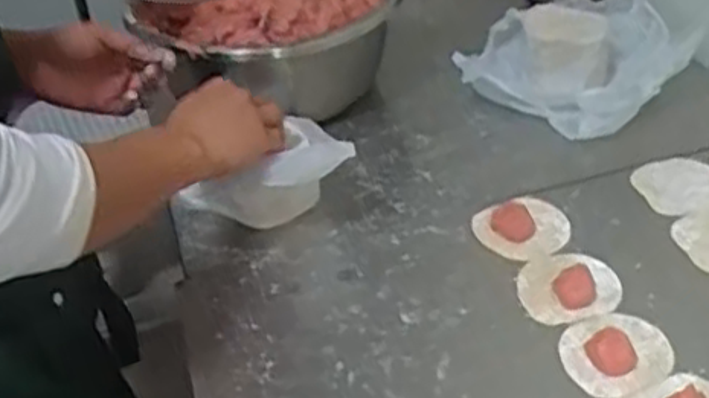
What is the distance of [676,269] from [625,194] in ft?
0.353

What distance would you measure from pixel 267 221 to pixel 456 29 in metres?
0.457

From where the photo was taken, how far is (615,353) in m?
0.677

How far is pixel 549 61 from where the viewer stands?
3.158ft

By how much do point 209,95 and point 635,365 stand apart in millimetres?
381

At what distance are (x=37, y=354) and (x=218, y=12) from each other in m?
0.405

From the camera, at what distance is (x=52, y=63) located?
2.633 feet

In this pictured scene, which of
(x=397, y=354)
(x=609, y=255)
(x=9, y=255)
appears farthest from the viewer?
(x=609, y=255)

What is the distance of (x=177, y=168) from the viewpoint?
0.707 metres

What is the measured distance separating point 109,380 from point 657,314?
1.519 ft

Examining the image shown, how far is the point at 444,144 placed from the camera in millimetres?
940

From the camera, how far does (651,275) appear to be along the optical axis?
2.463 feet

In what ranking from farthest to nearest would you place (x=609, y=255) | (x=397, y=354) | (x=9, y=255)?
(x=609, y=255), (x=397, y=354), (x=9, y=255)

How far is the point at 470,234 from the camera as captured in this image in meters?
0.807

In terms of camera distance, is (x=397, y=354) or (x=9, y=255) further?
(x=397, y=354)

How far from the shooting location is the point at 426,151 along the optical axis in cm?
93.6

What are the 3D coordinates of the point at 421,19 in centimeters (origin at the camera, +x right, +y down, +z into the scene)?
(8.6, -23.0, 118.3)

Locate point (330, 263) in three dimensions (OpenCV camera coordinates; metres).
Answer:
(-0.021, 0.055, 0.804)

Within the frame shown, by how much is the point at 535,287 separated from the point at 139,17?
0.490m

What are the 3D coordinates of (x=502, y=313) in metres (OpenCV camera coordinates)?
(0.117, 0.090, 0.729)

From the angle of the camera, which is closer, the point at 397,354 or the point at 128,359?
the point at 397,354

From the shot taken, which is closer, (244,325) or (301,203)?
(244,325)

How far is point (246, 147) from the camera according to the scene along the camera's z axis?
29.97 inches
